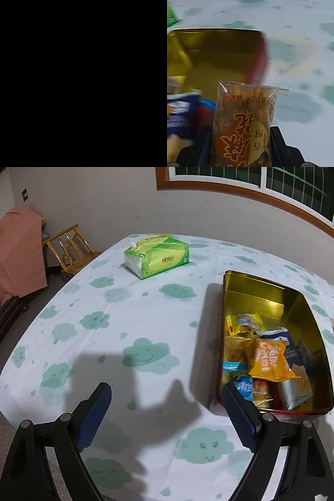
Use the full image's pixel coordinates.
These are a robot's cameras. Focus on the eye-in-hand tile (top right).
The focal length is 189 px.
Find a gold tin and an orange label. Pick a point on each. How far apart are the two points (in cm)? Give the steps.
Gold tin: at (211, 41), depth ≈ 29.6 cm
Orange label: at (232, 144), depth ≈ 10.2 cm
Gap across the image ≈ 10.8 cm
Depth gap = 29.6 - 10.2 = 19.4 cm
Straight-line distance = √(gap across the image² + depth gap²) = √(10.8² + 19.4²) = 22.2 cm
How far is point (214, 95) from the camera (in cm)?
25.8
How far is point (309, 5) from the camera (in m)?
0.36
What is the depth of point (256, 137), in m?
0.10
